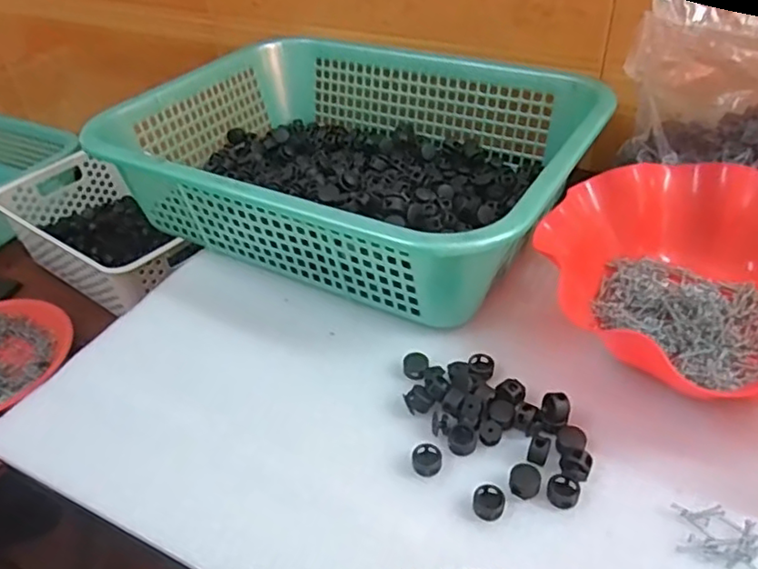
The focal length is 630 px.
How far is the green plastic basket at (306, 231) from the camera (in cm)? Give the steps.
Edge pixels: (81, 129), (560, 195)
True size ~ 42.6 cm
Size in the image = sqrt((560 - 81)**2 + (195 - 129)**2) = 484 px
Distance = focal length * true size / size in the image = 630 * 42.6 / 484 = 55.5 cm
